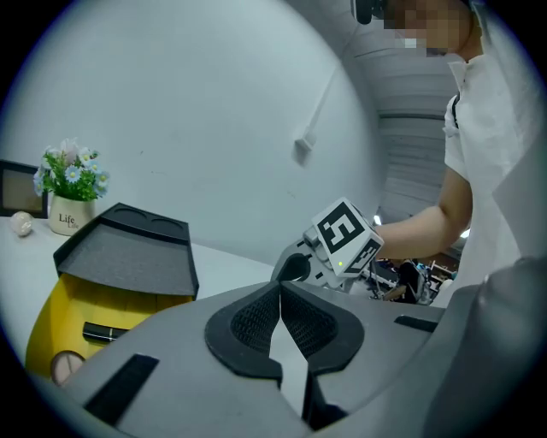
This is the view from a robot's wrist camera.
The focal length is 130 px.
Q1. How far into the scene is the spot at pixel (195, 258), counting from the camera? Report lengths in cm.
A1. 32.4 cm or so.

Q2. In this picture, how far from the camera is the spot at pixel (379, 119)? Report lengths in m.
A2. It's roughly 1.107 m from the lens.

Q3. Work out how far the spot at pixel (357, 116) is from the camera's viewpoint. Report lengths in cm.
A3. I'd estimate 79.7 cm.

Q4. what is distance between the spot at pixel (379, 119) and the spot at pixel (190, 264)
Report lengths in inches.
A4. About 83.7 in.

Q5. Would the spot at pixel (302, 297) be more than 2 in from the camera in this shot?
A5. Yep.

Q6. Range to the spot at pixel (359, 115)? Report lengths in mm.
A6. Looks like 807 mm.

